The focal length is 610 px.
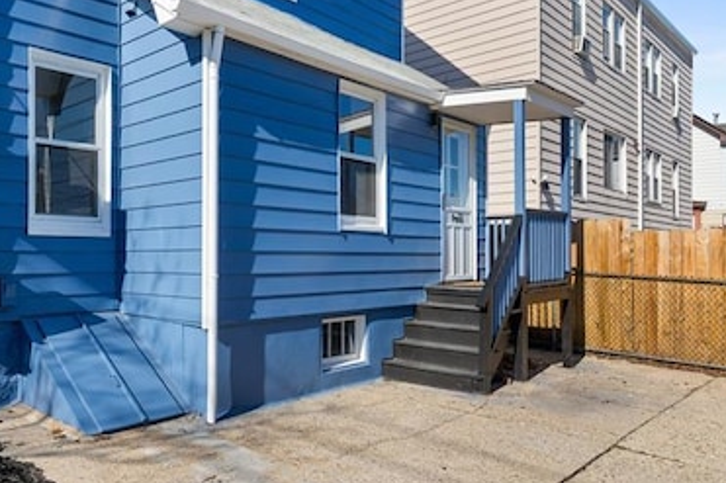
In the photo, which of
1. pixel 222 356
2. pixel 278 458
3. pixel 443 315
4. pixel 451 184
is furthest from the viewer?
pixel 451 184

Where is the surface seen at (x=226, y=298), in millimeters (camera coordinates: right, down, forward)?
(-1228, 505, 5323)

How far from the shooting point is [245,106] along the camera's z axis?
5.60 meters

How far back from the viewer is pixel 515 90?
7576 millimetres

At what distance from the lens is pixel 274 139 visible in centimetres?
593

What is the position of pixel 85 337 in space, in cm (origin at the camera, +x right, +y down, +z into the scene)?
(-257, 89, 536)

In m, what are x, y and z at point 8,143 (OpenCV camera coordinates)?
(-3.19, -0.88, 5.16)

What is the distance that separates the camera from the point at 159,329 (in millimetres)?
5578

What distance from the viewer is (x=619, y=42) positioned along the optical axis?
15164 mm

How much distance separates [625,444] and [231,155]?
4017 millimetres

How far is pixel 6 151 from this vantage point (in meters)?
5.14

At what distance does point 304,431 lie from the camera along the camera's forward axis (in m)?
5.06

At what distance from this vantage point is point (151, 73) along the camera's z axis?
18.7 feet

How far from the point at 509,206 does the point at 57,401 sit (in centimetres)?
894

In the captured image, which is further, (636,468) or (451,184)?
(451,184)

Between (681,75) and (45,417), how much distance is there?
65.0 feet

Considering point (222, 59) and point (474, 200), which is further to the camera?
point (474, 200)

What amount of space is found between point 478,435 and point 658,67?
15.4 m

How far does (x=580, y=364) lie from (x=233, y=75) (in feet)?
19.3

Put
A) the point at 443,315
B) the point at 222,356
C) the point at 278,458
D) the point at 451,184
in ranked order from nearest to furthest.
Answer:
the point at 278,458
the point at 222,356
the point at 443,315
the point at 451,184

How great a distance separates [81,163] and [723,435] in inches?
246

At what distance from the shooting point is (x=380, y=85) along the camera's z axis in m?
7.12

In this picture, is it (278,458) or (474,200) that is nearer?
(278,458)
